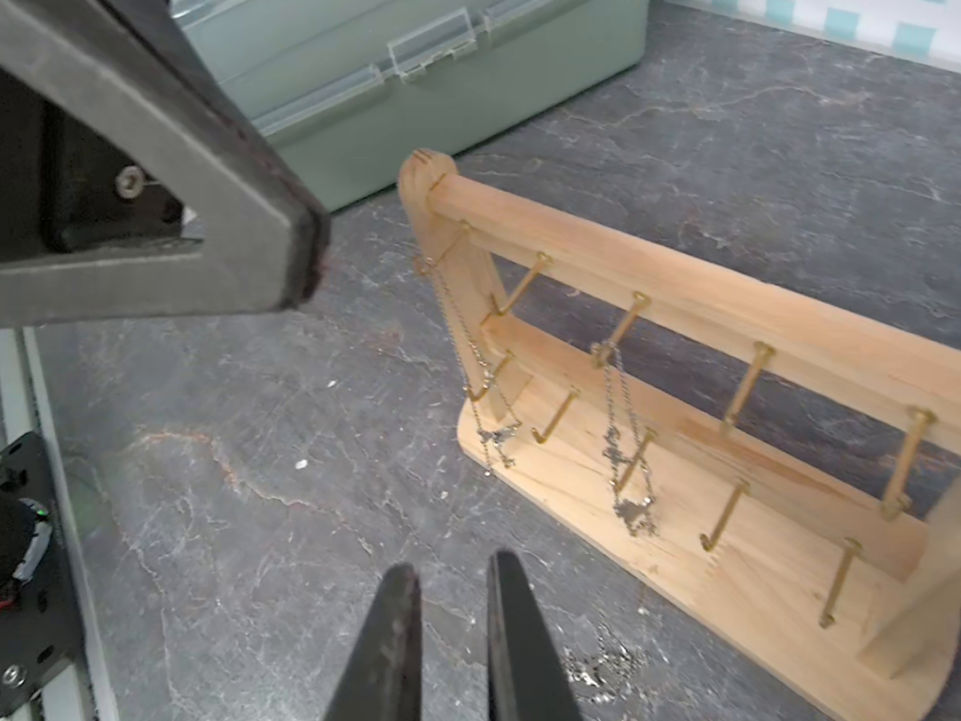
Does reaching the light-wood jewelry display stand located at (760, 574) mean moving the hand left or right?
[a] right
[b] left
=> a
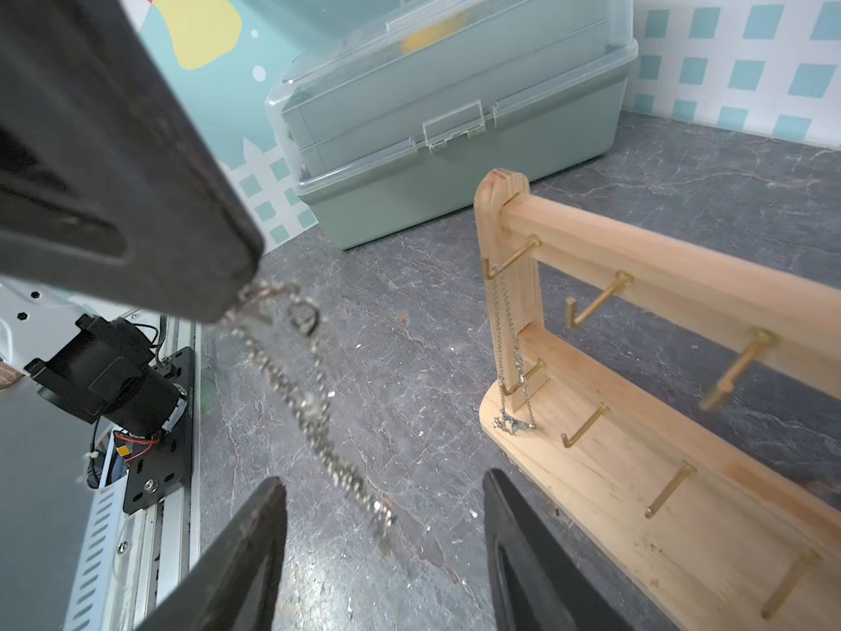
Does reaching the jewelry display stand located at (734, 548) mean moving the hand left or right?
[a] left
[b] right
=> b
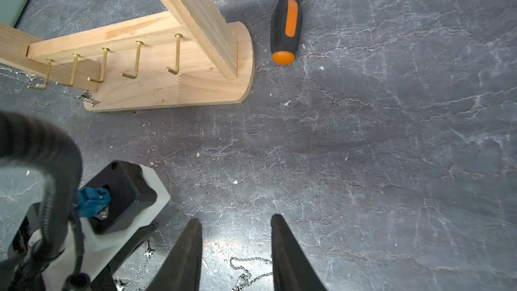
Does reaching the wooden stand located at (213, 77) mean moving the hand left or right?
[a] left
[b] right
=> a
